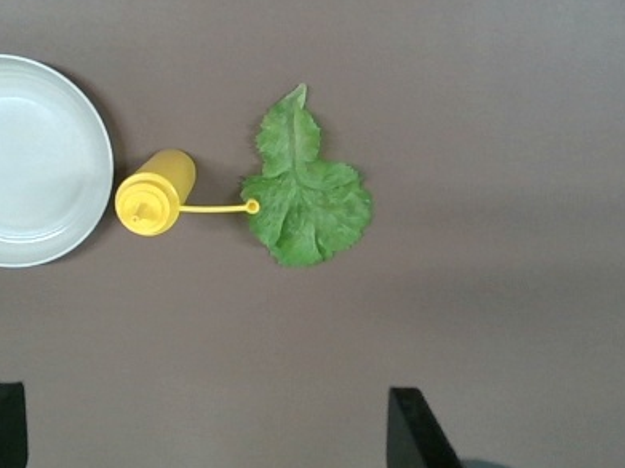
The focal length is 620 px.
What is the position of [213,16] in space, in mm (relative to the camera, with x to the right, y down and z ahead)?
(-90, -197, 540)

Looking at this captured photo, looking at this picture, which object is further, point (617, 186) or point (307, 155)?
point (617, 186)

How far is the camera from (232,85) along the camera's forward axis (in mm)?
560

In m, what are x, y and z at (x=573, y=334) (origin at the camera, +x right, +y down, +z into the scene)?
(0.262, 0.100, 0.664)

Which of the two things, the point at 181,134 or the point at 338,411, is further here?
the point at 338,411

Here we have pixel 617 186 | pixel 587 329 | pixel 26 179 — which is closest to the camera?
pixel 26 179

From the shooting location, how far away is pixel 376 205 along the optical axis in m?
0.607

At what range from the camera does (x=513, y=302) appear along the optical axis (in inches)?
25.52

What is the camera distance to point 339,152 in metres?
0.588

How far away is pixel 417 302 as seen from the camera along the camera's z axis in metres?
0.639

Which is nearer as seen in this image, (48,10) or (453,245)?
(48,10)

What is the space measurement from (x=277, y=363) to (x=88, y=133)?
29.6 centimetres

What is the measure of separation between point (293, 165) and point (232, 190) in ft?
0.213

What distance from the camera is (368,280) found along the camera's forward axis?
0.627 metres

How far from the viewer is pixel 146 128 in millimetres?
564

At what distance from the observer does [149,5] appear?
1.745ft

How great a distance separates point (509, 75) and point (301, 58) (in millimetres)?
194

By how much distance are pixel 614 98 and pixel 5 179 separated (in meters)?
0.580

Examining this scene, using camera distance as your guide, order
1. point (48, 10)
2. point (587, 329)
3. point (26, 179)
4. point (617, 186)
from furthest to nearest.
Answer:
point (587, 329) → point (617, 186) → point (26, 179) → point (48, 10)

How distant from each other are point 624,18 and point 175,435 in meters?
0.598

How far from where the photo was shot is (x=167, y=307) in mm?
616

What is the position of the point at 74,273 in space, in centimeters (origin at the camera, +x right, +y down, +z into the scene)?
(-23.5, 4.0, 59.7)

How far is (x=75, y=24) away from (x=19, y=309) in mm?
286
